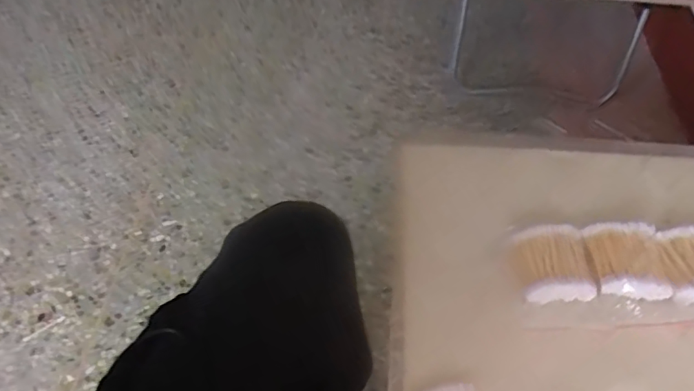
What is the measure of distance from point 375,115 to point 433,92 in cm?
15.6

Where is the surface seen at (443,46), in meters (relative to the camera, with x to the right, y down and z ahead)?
(0.267, -0.412, 1.420)

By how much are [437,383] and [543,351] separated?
0.327ft

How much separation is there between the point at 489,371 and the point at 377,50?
3.577 ft

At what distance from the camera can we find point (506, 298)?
0.48m

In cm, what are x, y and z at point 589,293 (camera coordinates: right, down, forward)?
(22.3, 9.0, 47.3)

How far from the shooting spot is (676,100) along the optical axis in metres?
1.20

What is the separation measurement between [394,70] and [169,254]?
710 mm

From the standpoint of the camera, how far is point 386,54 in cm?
138.8

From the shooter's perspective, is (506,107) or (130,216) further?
(506,107)

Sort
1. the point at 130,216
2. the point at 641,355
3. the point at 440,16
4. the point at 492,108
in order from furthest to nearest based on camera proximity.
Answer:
the point at 440,16
the point at 492,108
the point at 130,216
the point at 641,355

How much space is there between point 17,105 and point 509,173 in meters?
1.30

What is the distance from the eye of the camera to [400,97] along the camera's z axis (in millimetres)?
1272

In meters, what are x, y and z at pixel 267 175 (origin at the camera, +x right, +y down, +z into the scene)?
(-0.177, -0.044, 1.140)

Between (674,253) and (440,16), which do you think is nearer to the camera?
(674,253)

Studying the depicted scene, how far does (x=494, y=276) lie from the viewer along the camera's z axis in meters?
0.49

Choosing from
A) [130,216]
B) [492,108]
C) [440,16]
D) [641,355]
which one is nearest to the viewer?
[641,355]

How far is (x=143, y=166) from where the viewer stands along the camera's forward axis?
1.15 m

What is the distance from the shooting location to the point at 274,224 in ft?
1.58

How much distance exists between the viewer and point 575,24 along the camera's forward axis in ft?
4.11

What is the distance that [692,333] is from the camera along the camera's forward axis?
45.4cm

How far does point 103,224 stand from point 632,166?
0.95 m
